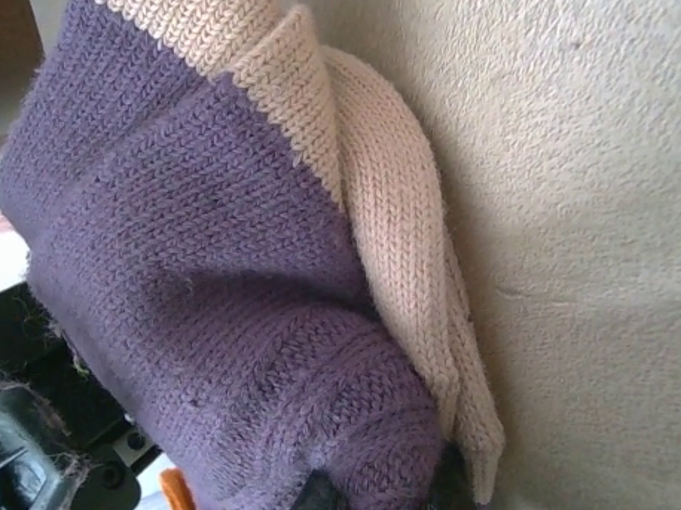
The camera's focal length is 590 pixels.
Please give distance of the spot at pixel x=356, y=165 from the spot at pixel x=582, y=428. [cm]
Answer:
4.8 cm.
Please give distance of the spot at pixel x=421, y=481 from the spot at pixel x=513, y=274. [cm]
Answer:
3.1 cm.
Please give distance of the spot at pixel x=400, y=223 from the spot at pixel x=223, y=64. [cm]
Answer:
3.2 cm.
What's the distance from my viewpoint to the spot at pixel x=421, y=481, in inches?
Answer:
3.0 in.
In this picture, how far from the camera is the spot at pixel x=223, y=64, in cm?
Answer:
8.1 cm.
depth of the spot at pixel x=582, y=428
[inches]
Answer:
3.0 in.
